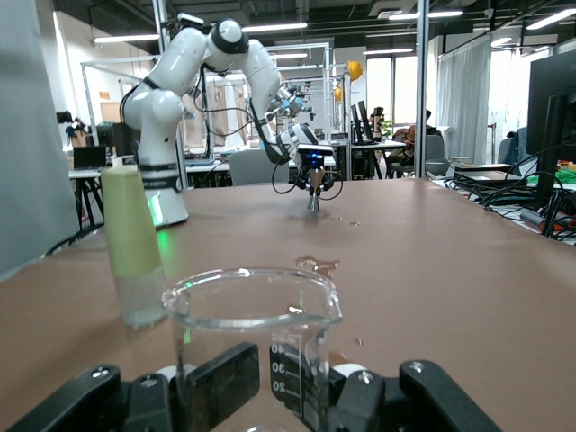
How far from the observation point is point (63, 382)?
0.416 meters

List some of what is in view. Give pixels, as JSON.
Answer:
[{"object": "clear glass beaker", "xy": [257, 337]}]

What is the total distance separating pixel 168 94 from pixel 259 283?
97.4 cm

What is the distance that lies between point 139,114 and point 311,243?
589 mm

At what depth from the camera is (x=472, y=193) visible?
4.249 ft

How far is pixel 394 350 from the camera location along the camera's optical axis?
441 mm

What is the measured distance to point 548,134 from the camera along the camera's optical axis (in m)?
1.008

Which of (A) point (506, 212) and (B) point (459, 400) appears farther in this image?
(A) point (506, 212)

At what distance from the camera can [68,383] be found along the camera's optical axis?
0.096 m

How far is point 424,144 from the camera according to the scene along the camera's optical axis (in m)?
1.612

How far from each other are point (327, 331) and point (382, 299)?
0.500m

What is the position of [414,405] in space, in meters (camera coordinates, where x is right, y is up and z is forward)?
(0.034, -0.052, 0.096)

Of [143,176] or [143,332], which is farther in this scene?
[143,176]

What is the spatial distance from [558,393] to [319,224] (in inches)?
27.52

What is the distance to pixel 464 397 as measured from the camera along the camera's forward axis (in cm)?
8.9

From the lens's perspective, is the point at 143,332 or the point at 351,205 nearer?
the point at 143,332

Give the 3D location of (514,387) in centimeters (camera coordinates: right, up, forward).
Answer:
(24.0, -18.3, 37.0)

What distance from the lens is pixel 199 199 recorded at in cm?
147.6
